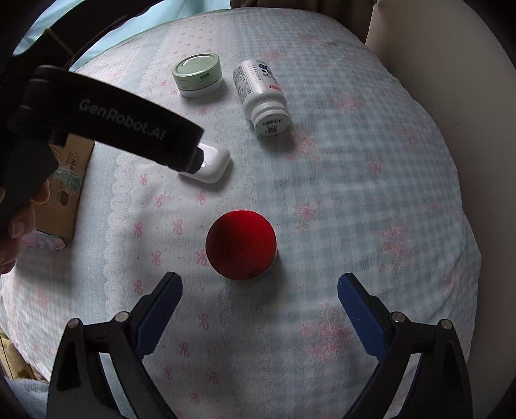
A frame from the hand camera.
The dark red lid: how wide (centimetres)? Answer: Around 5.1 cm.
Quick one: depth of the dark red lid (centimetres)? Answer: Around 13.9 cm.
